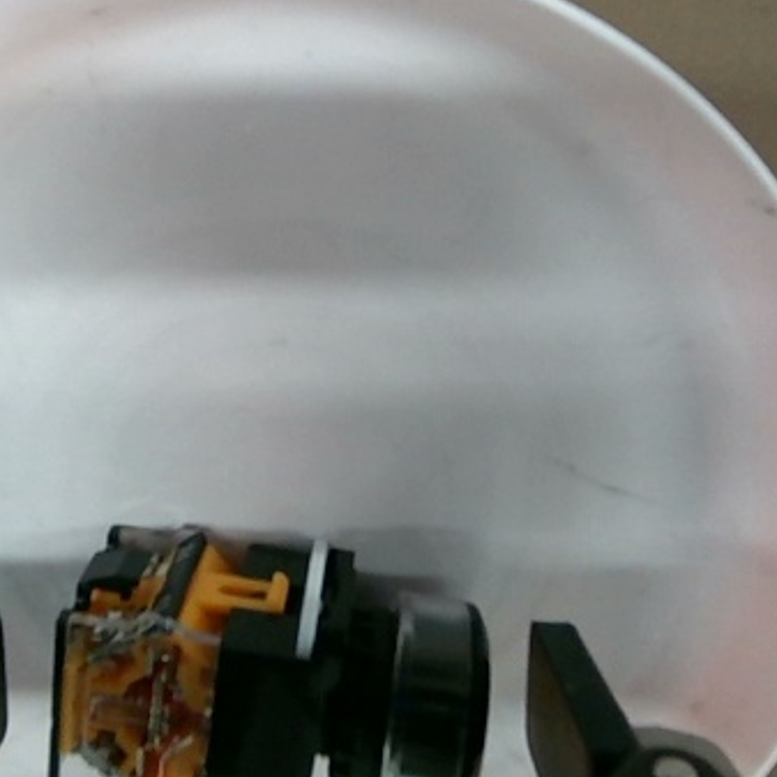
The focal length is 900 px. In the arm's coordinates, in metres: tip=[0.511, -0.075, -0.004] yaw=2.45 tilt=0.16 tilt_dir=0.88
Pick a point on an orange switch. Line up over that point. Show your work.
Orange switch: pixel (257, 672)
Where the gripper would land: (274, 642)
Gap right in the picture ~ -0.001 m
Gap up in the picture ~ 0.014 m (measured in the arm's xy plane; from this camera angle, the point appears below the landing spot)
Picture right, in the arm's axes = (cos(yaw), sin(yaw)) = (cos(2.45), sin(2.45)) = (-0.770, 0.638)
Picture up, in the arm's axes = (-sin(yaw), cos(yaw)) = (-0.638, -0.770)
Move = gap right * picture right + gap up * picture up = -0.001 * (-0.770, 0.638) + 0.014 * (-0.638, -0.770) = (-0.008, -0.011) m
New position = tip + move = (0.511, -0.075) + (-0.008, -0.011) = (0.503, -0.086) m
Length of the move = sqrt((-0.008)**2 + (-0.011)**2) = 0.014 m
Lined up to begin with (within 0.02 m)? 0.014 < 0.02, so yes
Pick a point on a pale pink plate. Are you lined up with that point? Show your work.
Pale pink plate: pixel (280, 222)
Where the gripper would land: (274, 642)
Gap right in the picture ~ 0.003 m
Gap up in the picture ~ 0.078 m
Picture right, in the arm's axes = (cos(yaw), sin(yaw)) = (cos(2.45), sin(2.45)) = (-0.770, 0.638)
Picture up, in the arm's axes = (-sin(yaw), cos(yaw)) = (-0.638, -0.770)
Move = gap right * picture right + gap up * picture up = 0.003 * (-0.770, 0.638) + 0.078 * (-0.638, -0.770) = (-0.052, -0.058) m
New position = tip + move = (0.511, -0.075) + (-0.052, -0.058) = (0.459, -0.133) m
Length of the move = sqrt((-0.052)**2 + (-0.058)**2) = 0.078 m
Lined up (within 0.02 m)? 0.078 >= 0.02, so no
